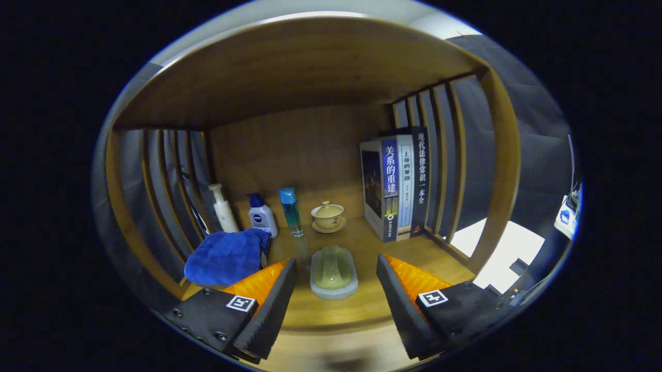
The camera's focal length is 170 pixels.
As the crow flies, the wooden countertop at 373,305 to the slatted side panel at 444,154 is 31 cm.
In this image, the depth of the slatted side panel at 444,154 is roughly 25 cm.
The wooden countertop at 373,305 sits 19 cm from the camera.
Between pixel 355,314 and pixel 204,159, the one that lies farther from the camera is pixel 204,159.
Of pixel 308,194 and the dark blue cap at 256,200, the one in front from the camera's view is the dark blue cap at 256,200.
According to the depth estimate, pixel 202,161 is 35 cm from the camera.
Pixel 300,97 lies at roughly 31 cm from the camera.
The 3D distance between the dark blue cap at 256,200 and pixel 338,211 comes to 21 cm.
